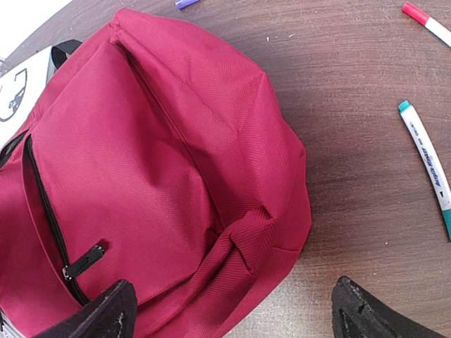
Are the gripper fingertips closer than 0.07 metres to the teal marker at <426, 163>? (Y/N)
N
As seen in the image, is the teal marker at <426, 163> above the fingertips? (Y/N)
Y
